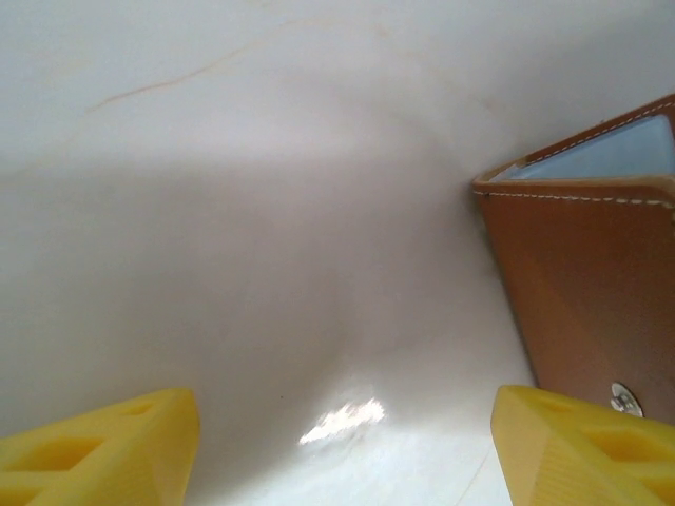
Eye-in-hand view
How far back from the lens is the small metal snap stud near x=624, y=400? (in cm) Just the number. 9.4
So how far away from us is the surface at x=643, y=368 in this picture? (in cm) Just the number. 8.5
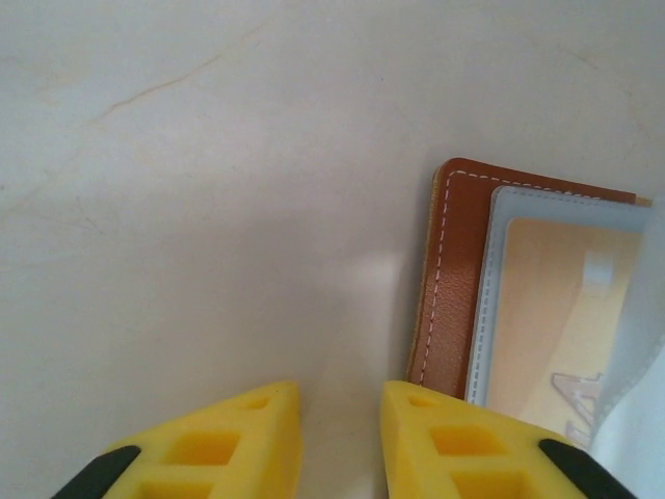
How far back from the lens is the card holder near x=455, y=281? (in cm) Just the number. 8.9
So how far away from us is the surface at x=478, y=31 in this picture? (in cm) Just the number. 9.2
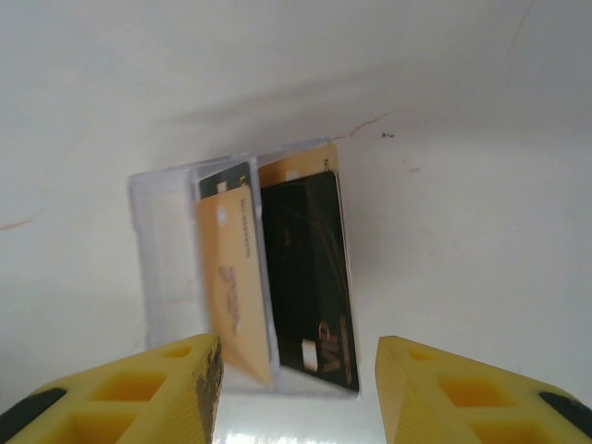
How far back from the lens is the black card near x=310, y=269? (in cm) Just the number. 14.7
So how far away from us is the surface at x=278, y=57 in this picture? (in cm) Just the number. 20.6
